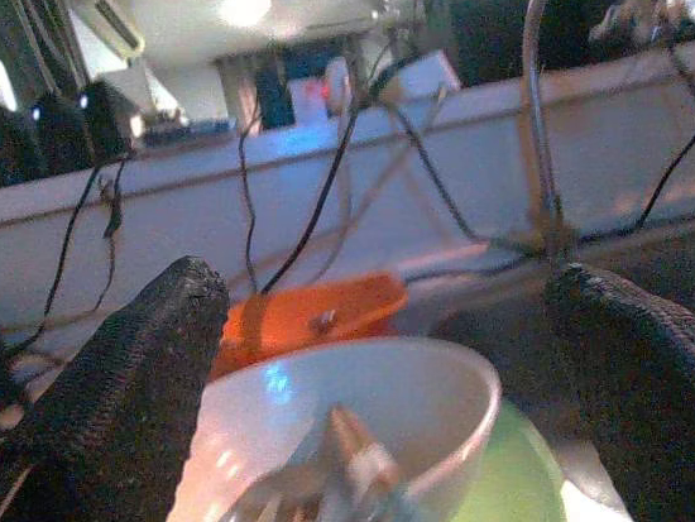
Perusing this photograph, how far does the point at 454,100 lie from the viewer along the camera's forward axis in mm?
611

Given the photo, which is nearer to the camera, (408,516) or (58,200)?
(408,516)

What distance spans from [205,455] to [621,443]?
0.666 feet

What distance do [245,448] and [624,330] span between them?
0.713ft

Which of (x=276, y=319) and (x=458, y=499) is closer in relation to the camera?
(x=458, y=499)

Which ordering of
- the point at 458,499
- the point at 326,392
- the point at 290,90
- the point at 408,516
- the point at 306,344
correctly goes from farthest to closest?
1. the point at 290,90
2. the point at 306,344
3. the point at 326,392
4. the point at 458,499
5. the point at 408,516

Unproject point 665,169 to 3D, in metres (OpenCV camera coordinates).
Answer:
(0.433, -0.124, 0.695)

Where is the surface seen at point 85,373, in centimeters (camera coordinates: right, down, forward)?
(-3.3, 1.4, 6.5)

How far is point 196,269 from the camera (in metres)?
0.095

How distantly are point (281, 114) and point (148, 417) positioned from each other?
0.627 m

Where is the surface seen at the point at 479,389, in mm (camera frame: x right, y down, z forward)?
(54, 53, 212)

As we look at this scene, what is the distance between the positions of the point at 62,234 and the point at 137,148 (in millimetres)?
143

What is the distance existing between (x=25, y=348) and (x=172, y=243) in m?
0.205

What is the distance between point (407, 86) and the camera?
1.951 feet

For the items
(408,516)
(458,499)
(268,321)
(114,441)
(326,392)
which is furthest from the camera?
(268,321)

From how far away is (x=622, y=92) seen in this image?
661 mm

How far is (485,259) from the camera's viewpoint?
652 millimetres

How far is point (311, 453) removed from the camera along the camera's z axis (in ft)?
0.849

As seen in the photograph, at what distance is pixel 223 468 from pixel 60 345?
1.467ft

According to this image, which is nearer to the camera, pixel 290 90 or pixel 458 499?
pixel 458 499

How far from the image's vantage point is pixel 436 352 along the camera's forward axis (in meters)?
0.256

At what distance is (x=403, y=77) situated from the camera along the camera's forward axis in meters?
0.594

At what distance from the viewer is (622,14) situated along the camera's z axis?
0.434 meters
